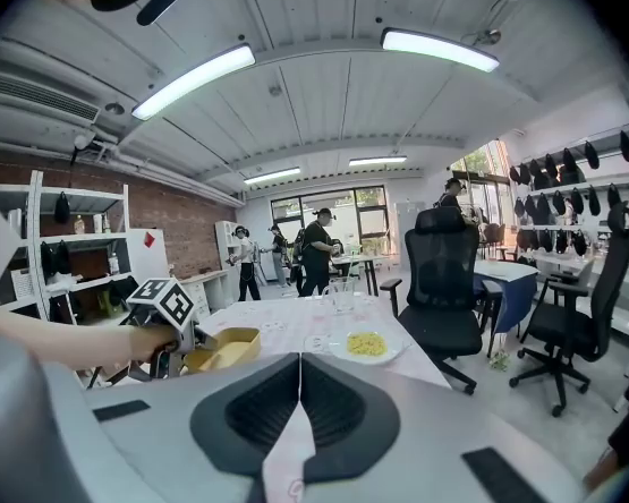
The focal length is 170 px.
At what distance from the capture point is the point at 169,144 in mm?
1944

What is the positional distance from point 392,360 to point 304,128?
3.239 metres

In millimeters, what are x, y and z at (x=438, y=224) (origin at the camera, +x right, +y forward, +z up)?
(821, 1022, 188)

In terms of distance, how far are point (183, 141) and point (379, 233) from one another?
194.35 inches

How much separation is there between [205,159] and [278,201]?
7.707ft

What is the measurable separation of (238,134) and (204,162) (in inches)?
41.69

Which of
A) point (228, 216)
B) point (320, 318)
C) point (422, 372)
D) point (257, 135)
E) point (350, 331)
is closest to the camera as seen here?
point (422, 372)

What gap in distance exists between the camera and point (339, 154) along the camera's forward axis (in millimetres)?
3603

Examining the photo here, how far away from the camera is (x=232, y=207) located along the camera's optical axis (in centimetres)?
493.1

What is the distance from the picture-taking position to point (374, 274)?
226.0 centimetres

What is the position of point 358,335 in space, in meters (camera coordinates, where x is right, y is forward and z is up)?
(0.105, 0.365, -0.193)

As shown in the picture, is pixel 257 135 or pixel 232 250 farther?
pixel 232 250

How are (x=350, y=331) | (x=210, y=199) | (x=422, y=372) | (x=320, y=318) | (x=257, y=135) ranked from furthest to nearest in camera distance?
(x=210, y=199)
(x=257, y=135)
(x=320, y=318)
(x=350, y=331)
(x=422, y=372)

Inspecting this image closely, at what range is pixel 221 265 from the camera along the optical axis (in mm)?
4027

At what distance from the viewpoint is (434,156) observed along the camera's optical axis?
368.1 cm

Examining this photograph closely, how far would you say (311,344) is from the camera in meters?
0.365

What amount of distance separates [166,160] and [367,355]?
152.03 inches

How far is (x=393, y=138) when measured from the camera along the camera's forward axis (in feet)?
9.903

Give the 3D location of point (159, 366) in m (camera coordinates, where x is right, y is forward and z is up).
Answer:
(-0.219, 0.155, -0.160)

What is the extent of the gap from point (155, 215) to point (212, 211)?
1723 mm

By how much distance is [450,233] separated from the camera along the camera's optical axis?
3.224 ft

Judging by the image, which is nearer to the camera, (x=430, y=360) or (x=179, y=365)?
(x=179, y=365)
